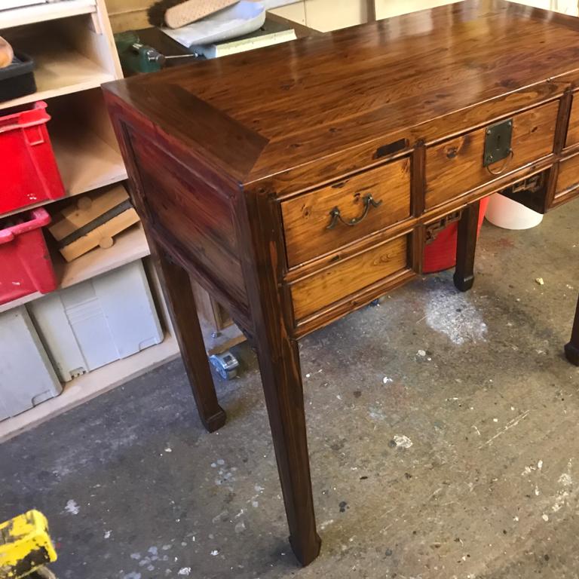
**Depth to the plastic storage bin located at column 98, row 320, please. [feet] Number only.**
8.4

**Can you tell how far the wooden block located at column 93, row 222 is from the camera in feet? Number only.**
8.0

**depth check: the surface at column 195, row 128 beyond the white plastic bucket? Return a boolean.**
false

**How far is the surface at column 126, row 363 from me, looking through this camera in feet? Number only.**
8.8

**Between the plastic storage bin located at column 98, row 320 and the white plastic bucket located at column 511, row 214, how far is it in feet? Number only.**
4.6

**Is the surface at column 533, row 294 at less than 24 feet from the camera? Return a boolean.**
true

